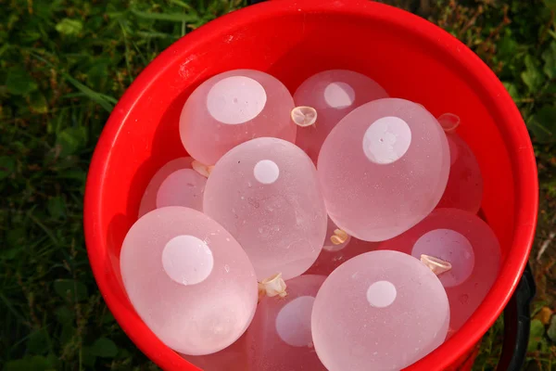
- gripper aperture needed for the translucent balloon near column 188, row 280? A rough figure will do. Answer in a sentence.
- The translucent balloon near column 188, row 280 has a width of 7 centimetres.
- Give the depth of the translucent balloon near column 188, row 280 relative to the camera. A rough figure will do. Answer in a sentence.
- The range from the camera to the translucent balloon near column 188, row 280 is 51 centimetres.
